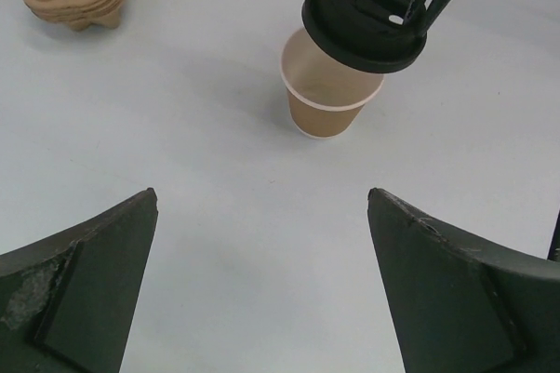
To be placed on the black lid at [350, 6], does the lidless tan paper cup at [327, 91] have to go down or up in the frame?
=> up
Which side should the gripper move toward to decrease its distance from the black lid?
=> right
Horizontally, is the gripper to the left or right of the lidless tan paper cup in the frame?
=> left
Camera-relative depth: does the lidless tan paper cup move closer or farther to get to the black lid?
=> closer
